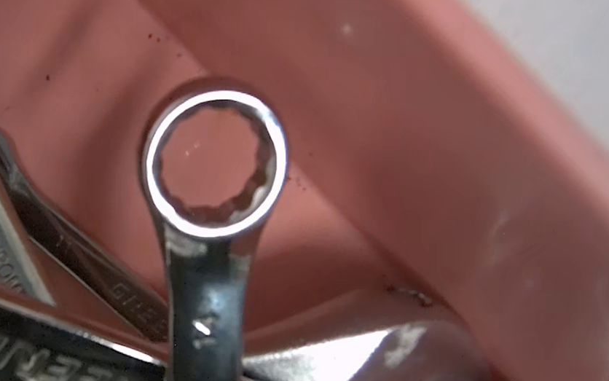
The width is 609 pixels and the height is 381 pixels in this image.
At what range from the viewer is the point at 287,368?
10.2cm

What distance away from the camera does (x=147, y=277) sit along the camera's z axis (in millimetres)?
122

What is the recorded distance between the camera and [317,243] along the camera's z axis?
0.13 m

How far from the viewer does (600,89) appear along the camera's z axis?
0.14 metres

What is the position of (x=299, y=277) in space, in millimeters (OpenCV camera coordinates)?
(-2, 21, 130)

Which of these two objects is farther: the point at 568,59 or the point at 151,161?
the point at 568,59

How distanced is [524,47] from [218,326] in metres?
0.10

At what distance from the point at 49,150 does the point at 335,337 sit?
81 mm

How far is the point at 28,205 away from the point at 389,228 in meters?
0.09

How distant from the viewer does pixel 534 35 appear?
14.1 cm

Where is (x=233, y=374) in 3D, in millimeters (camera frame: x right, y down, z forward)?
(-11, 28, 79)

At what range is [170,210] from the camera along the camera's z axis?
7.1 cm

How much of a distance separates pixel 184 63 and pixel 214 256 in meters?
0.06

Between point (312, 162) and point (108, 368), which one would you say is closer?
point (108, 368)

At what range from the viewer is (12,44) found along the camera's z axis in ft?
0.37

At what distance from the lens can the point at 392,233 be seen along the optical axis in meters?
0.12

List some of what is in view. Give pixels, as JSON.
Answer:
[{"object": "box wall", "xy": [435, 140]}]

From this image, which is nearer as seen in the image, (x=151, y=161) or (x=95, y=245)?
(x=151, y=161)
